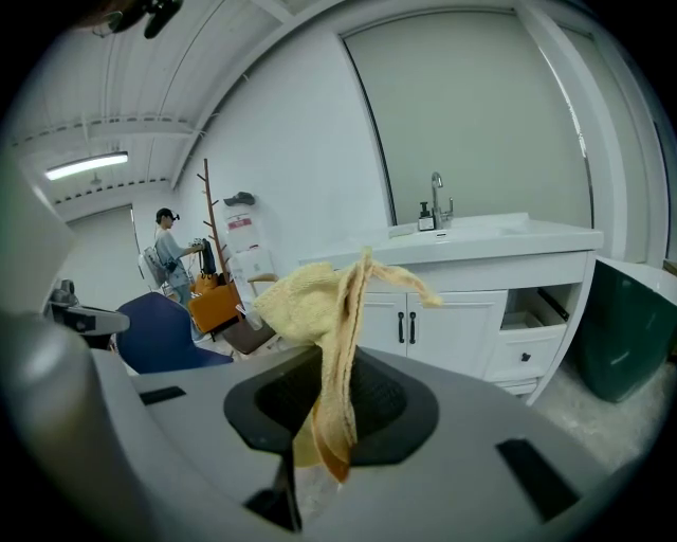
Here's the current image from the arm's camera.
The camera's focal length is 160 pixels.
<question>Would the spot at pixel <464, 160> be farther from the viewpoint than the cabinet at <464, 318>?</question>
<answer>Yes</answer>
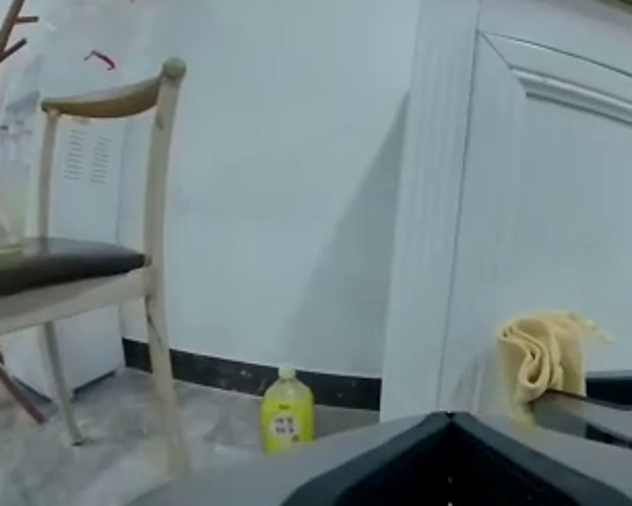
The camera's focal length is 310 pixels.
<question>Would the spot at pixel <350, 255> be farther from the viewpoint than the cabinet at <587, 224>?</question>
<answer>Yes</answer>
